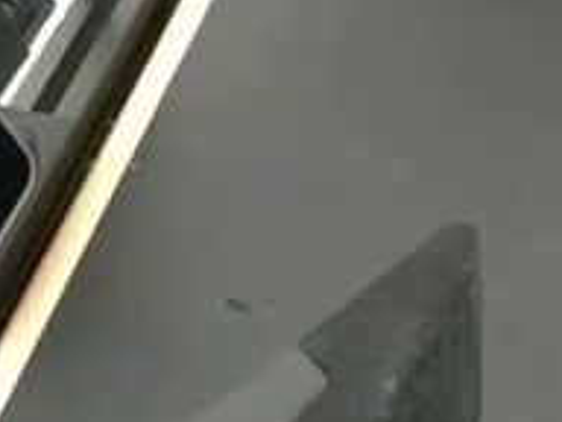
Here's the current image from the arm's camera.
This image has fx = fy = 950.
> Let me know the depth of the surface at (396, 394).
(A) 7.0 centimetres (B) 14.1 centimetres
A
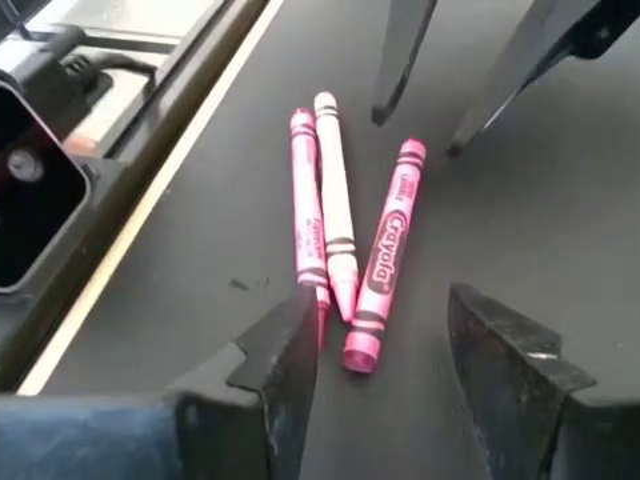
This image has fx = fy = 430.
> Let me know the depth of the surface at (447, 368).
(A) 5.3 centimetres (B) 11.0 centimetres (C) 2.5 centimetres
B
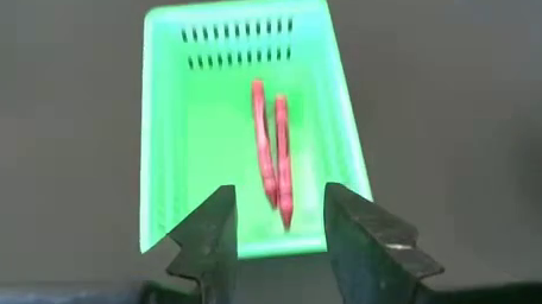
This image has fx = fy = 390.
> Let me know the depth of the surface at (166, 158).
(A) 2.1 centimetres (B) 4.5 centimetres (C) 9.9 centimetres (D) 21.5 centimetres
D
